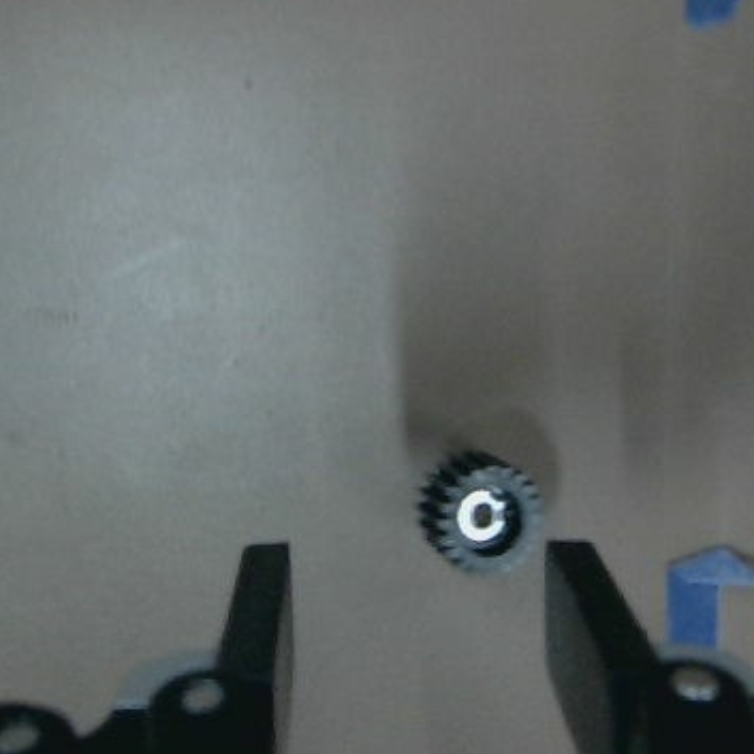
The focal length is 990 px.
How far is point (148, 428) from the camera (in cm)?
20.9
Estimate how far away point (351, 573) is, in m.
0.208
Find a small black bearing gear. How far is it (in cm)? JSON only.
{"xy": [479, 505], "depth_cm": 19.7}
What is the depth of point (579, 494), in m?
0.199
